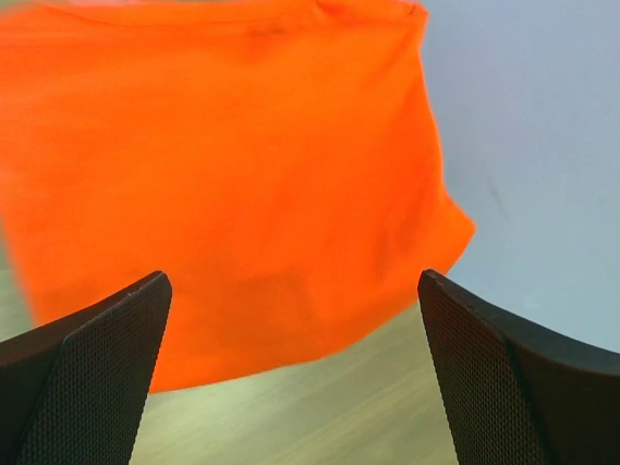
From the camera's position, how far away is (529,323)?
9.6cm

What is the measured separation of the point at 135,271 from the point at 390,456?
0.29m

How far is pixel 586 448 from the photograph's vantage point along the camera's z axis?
0.06m

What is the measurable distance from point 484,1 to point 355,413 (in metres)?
0.35

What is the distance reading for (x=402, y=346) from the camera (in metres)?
0.40

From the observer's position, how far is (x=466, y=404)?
106 mm

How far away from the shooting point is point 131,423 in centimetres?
11.7

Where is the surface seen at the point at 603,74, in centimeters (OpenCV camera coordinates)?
(18.3, -9.9, 26.2)

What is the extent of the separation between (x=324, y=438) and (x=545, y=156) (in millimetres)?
284

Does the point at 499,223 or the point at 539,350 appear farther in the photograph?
the point at 499,223

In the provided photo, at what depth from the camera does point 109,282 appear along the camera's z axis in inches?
9.30

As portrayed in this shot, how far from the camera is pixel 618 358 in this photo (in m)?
0.07

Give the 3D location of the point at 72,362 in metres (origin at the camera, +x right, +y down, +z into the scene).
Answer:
(-0.050, 0.027, 0.089)

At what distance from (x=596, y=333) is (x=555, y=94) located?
17.5 cm

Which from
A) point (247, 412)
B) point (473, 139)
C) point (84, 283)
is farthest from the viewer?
point (473, 139)

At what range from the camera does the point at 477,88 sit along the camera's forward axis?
34.3 centimetres

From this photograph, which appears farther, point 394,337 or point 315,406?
point 394,337

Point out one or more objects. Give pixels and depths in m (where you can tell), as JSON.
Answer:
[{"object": "wall", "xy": [546, 124], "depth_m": 0.302}, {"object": "orange shirt", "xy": [230, 146]}]
